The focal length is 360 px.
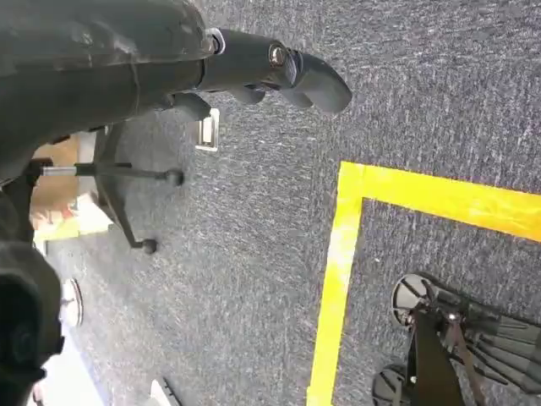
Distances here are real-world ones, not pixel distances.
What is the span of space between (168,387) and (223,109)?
1.251 m

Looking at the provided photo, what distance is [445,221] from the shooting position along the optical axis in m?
0.624

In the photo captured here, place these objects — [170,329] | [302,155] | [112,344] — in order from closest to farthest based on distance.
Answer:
[302,155] → [170,329] → [112,344]

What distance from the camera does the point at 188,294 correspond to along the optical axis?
1.326m

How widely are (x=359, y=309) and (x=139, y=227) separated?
3.615 ft

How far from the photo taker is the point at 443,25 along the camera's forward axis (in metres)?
0.589

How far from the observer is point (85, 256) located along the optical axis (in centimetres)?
224.0

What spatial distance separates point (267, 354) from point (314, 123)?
656 millimetres

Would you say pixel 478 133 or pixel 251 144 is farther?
pixel 251 144

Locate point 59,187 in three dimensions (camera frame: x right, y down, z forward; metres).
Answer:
(-0.998, -0.074, 1.662)

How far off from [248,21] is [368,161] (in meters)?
0.493

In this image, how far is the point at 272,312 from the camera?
3.244 feet

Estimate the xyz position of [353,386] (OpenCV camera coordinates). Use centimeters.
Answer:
(18.5, 41.0, 81.2)

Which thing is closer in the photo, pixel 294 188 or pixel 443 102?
pixel 443 102

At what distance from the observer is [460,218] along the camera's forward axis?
0.606 meters

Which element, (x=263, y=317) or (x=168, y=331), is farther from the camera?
(x=168, y=331)

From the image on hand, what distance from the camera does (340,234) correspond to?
2.588 feet

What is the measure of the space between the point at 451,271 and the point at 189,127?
0.873 meters

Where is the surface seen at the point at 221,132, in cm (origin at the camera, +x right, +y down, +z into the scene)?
(-14.3, -20.5, 105.1)

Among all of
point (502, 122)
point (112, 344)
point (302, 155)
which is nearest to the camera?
point (502, 122)

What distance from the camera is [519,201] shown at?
0.543 meters

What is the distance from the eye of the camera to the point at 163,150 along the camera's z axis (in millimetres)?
1314

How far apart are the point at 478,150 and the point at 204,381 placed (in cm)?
120.2
